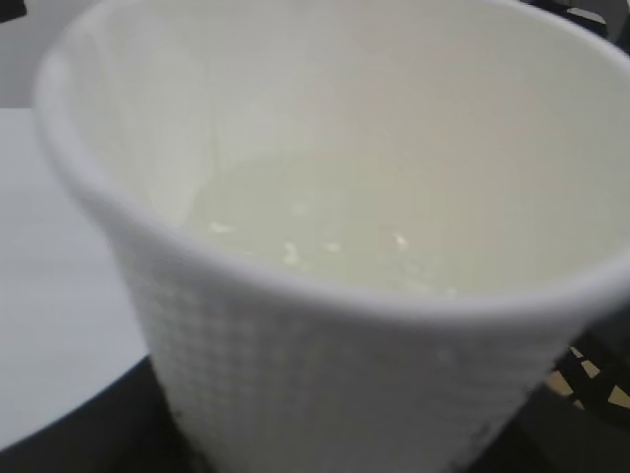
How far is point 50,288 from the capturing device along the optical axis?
367 mm

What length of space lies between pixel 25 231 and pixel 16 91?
0.950ft

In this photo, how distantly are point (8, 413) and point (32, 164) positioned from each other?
29.5cm

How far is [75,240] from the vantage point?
16.31 inches

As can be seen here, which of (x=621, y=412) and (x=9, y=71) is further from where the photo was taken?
(x=9, y=71)

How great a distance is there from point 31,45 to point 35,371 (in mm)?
450

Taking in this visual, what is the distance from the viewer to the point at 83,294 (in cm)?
36.8

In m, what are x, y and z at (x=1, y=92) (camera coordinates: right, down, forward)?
(-0.389, -0.159, 0.605)

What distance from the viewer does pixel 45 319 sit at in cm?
34.3

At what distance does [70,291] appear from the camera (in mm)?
369

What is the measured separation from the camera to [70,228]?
0.43 metres

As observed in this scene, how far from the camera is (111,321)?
0.35 m

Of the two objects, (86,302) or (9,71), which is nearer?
(86,302)

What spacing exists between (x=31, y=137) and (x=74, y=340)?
1.011 ft

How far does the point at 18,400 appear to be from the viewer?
0.957 feet

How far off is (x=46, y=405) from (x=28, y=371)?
29mm

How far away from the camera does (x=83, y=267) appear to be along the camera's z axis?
0.39 m

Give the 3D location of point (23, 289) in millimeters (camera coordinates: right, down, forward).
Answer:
(-215, 51, 360)

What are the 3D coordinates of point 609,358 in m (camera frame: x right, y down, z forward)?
(0.212, 0.099, 0.351)

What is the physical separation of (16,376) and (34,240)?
0.456 feet
